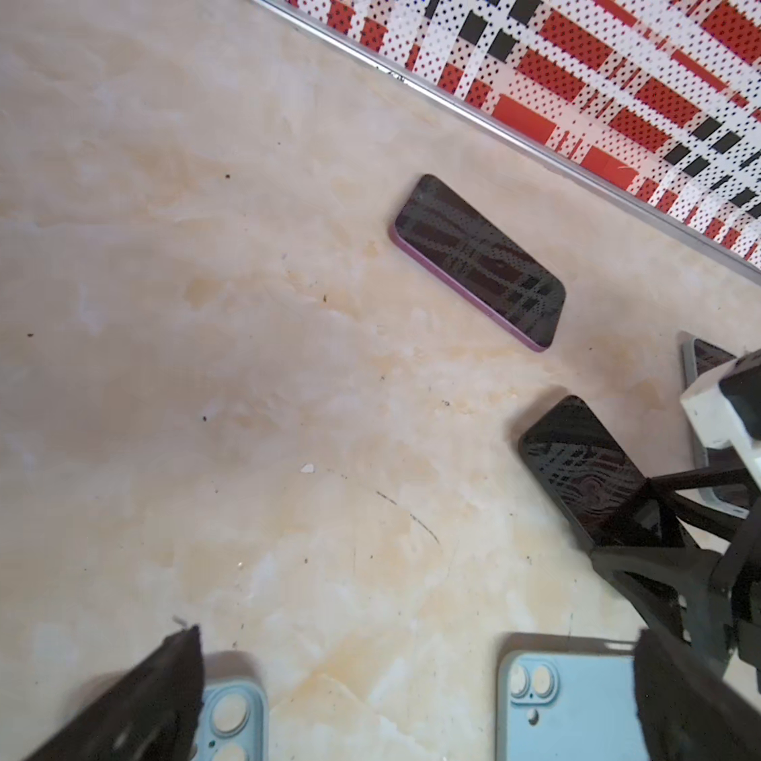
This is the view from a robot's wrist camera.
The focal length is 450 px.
Input: how should the end effector move to reach the purple-edged dark phone located at (478, 263), relative to itself
In cm, please. Return JSON. Count right and up and forward as positive.
Output: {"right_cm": 4.8, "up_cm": 2.0, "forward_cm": 28.6}
